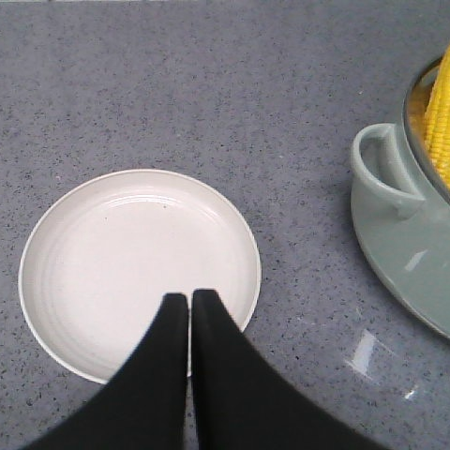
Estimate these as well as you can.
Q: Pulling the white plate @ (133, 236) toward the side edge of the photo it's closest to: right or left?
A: left
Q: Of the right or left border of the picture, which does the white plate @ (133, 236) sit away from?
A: right
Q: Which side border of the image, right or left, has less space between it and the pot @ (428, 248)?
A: right
